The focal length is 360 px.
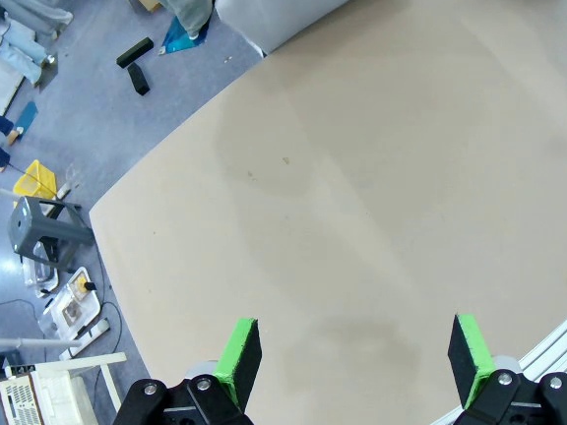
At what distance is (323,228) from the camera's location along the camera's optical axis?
0.47 metres

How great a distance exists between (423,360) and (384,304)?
88mm

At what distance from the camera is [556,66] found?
0.39 meters

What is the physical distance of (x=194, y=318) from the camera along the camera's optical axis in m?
0.51

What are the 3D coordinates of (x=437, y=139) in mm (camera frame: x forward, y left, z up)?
(437, -205, 98)

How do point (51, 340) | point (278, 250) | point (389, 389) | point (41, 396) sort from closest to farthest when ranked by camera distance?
point (389, 389) → point (278, 250) → point (41, 396) → point (51, 340)

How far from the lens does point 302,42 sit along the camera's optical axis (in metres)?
0.55

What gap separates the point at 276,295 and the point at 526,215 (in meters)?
0.35

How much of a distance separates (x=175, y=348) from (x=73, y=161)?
205.0cm

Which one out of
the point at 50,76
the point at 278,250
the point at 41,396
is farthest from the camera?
the point at 50,76

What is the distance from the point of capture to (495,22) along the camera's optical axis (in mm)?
436

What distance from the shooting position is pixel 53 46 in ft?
8.66

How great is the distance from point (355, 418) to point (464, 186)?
32.9cm

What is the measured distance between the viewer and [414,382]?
38.2 cm

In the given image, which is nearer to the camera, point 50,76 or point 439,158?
point 439,158

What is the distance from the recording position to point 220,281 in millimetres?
503

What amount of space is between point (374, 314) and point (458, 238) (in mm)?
141

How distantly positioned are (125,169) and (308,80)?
1.61m

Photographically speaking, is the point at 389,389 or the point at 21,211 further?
the point at 21,211

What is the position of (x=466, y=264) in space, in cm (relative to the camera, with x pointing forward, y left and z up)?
(39.2, -22.3, -6.4)

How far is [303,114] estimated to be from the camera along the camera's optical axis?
0.52 meters

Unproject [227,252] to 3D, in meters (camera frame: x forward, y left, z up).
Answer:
(0.509, 0.081, -0.058)

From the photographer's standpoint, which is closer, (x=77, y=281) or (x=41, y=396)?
(x=41, y=396)
